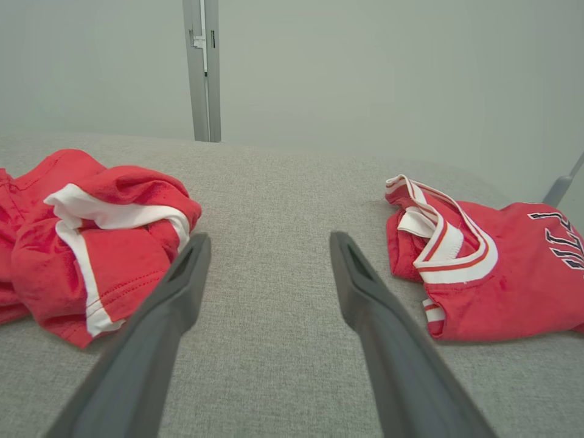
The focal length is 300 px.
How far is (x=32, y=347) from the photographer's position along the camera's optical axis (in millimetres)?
171

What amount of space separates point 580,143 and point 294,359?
1.003m

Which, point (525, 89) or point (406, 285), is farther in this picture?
point (525, 89)

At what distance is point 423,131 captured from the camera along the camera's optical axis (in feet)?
2.607

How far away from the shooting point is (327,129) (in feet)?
2.597

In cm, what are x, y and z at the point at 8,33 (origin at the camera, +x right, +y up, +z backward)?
(-67.5, 44.8, -61.1)

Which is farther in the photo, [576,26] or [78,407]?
[576,26]

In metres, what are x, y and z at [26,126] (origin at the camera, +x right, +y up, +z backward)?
(-0.740, 0.261, -0.739)

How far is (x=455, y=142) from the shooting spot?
81.3 cm

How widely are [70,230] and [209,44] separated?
0.638 m

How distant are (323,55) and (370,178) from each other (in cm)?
43.0

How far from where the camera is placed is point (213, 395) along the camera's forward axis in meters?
0.171

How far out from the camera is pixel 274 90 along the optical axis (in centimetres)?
73.4

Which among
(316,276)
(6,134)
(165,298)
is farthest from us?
(6,134)

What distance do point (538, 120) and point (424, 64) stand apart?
1.090 feet

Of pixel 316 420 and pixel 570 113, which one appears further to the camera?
pixel 570 113

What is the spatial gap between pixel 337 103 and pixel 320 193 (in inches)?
18.90

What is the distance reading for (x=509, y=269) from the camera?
0.247 metres

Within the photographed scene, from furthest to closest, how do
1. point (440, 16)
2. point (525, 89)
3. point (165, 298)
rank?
point (525, 89)
point (440, 16)
point (165, 298)

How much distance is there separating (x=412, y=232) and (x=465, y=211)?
0.286 feet

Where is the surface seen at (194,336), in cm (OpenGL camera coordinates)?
(-6.5, -7.9, -19.4)

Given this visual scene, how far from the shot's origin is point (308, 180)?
37.9cm

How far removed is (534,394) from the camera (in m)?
0.200
